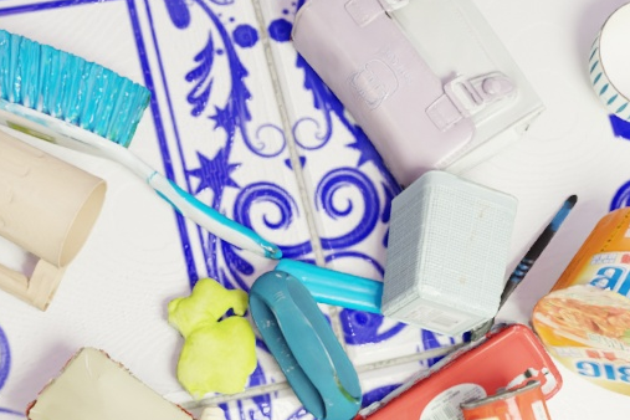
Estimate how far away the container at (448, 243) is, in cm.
97.9
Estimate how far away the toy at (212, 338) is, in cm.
97.4
